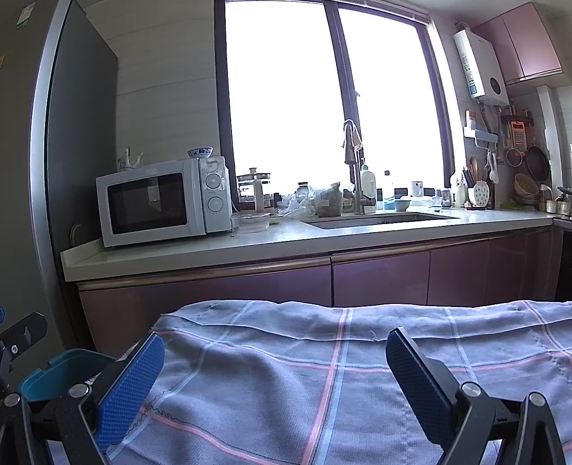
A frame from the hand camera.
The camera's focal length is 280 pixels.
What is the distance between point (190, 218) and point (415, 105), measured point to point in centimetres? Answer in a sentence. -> A string stretched from point (190, 218) to point (415, 105) would measure 151.8 cm.
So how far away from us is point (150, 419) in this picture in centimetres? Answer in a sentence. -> Judging by eye, point (150, 419) is 20.3 cm from the camera.
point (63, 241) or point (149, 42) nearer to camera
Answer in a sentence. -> In this photo, of point (63, 241) and point (149, 42), the one closer to the camera is point (63, 241).
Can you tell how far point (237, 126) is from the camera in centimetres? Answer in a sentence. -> The estimated depth of point (237, 126) from the camera is 129.3 cm.
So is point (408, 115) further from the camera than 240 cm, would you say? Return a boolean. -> false
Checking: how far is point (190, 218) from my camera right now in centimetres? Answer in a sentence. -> Relative to the camera, point (190, 218) sits at a depth of 80.5 cm.
